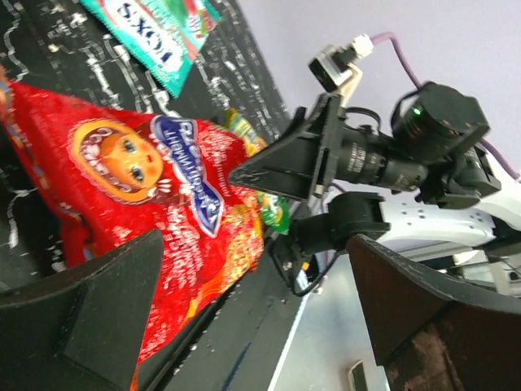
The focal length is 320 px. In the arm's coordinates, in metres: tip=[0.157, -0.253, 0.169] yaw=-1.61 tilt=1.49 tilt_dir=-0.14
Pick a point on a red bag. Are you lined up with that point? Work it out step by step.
Red bag: at (120, 175)
Spot straight below the gripper: (73, 294)
Gap right in the image ≈ -0.024 m (as if seen from straight overhead; perspective puts the point's pixel right of the landing spot)
Gap up in the image ≈ 0.066 m
Image right, in the arm's axes = (cos(yaw), sin(yaw)) = (cos(-1.61), sin(-1.61)) = (-0.039, -0.999)
Image up, in the arm's axes = (-sin(yaw), cos(yaw)) = (0.999, -0.039)
Move = gap right × image right + gap up × image up = -0.024 × (-0.039, -0.999) + 0.066 × (0.999, -0.039) = (0.067, 0.021) m
Target = tip + move = (0.157, -0.253) + (0.067, 0.021) = (0.224, -0.232) m
Distance to move = √(0.067² + 0.021²) = 0.070 m
Lined up (within 0.02 m)? 0.070 ≥ 0.02, so no
